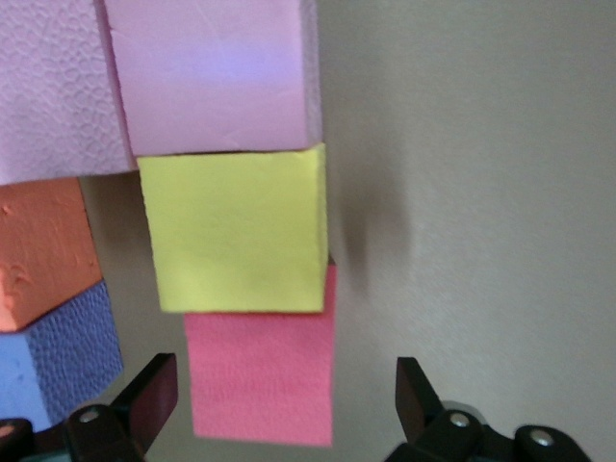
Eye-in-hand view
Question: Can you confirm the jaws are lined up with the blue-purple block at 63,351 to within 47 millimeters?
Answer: nope

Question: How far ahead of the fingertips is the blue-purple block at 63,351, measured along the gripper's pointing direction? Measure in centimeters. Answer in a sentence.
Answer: The forward distance from the fingertips along the gripper's axis to the blue-purple block at 63,351 is 1.4 centimeters.

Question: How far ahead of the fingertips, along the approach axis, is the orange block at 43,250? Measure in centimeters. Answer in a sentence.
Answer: Only counting the approach direction, the orange block at 43,250 is forward of the fingertip plane by 1.2 centimeters.

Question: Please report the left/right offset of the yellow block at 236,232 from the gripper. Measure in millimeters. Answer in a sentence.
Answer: Lining my fingers up with the yellow block at 236,232 takes a sideways move of 16 millimeters left.

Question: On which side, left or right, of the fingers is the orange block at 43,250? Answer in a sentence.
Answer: With the gripper as reference, the orange block at 43,250 sits to the left.

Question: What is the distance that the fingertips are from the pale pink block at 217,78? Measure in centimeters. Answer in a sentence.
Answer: Measured at the fingertips, my distance to the pale pink block at 217,78 is 12.3 centimeters.

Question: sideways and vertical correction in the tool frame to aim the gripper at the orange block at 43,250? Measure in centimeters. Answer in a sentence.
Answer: To center the orange block at 43,250 on the tool axis, the gripper moves 11.4 centimeters left and 5.4 centimeters up.

